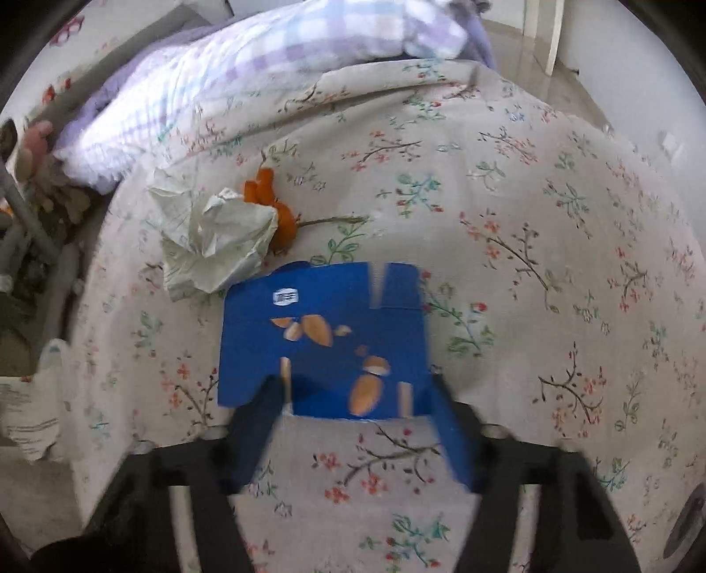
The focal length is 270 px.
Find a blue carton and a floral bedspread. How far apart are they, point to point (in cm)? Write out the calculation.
Blue carton: pixel (334, 293), depth ~ 12.0 cm
Floral bedspread: pixel (560, 257), depth ~ 13.5 cm
Difference across the image ~ 14.2 cm
Depth difference = 13.5 - 12.0 = 1.5 cm
Straight-line distance = sqrt(difference across the image**2 + depth difference**2) = sqrt(14.2**2 + 1.5**2) = 14.3 cm
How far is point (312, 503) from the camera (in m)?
0.108
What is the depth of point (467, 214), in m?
0.151
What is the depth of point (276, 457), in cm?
11.9
